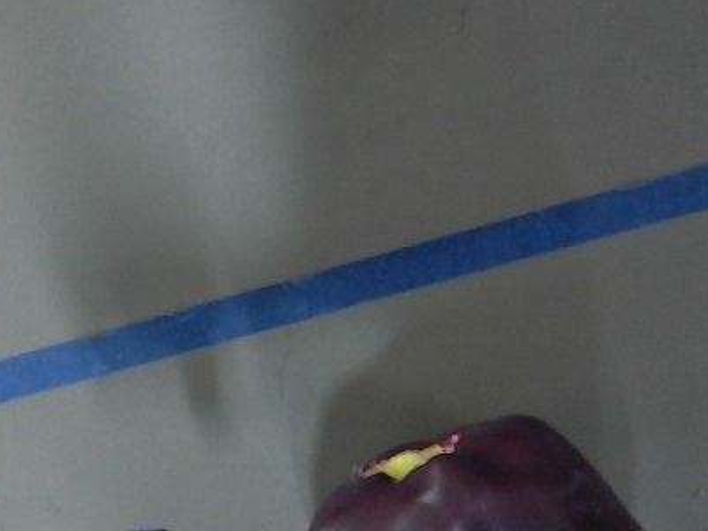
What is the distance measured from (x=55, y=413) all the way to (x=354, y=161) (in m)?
0.09

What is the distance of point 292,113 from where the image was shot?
171mm

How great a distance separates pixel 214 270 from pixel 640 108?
0.10m

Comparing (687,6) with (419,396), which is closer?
(687,6)

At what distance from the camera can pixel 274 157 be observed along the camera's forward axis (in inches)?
6.82

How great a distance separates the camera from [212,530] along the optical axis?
0.20 meters

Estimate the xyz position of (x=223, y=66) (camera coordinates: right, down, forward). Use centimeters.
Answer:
(-2.7, -4.1, 16.8)

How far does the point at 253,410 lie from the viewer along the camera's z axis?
0.19 metres

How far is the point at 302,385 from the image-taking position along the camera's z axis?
0.19 metres

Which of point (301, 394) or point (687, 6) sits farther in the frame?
point (301, 394)

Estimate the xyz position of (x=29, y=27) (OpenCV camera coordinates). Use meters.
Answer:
(-0.066, -0.049, 0.165)

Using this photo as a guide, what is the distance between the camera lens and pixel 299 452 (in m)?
0.19

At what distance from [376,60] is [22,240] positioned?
0.09m

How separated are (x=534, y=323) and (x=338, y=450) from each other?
5.4cm

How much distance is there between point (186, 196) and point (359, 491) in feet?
0.24

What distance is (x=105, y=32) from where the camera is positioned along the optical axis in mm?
166

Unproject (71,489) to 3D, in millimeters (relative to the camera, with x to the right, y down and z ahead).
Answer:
(-67, 53, 194)

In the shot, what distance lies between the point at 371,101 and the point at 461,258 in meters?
0.04

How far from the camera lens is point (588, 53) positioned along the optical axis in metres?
0.17

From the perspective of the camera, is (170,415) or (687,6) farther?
(170,415)

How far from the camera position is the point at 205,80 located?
16.9 centimetres
